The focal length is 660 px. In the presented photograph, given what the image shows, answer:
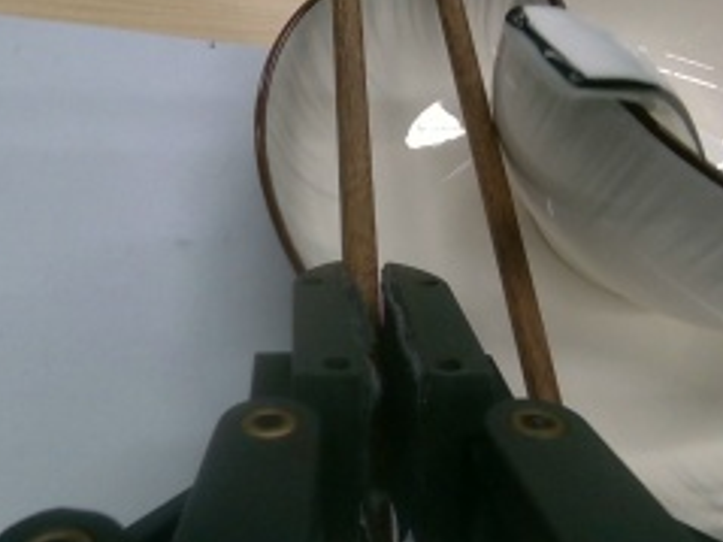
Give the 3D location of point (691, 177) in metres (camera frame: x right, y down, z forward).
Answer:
(0.056, -0.016, 0.119)

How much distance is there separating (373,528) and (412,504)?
1.0 centimetres

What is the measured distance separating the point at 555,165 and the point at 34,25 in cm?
15.2

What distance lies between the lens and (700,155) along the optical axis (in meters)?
0.118

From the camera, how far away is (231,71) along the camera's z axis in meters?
0.200

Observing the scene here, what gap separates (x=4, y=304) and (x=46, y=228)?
22 mm

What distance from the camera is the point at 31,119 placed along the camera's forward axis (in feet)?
0.554

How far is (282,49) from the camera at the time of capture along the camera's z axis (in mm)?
165

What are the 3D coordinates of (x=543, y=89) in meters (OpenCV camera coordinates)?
(0.035, -0.035, 0.132)

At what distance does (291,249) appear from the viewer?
118 millimetres

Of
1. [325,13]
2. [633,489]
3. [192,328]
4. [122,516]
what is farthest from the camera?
[325,13]

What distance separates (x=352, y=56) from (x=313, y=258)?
0.151 ft

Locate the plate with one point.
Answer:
[328, 143]

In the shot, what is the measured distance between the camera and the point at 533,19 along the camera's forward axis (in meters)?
0.097

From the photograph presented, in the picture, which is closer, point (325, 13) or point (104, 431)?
point (104, 431)

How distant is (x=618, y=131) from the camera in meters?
0.122

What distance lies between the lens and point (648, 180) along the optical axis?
124 millimetres

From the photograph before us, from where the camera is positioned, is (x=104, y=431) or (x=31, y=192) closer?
(x=104, y=431)
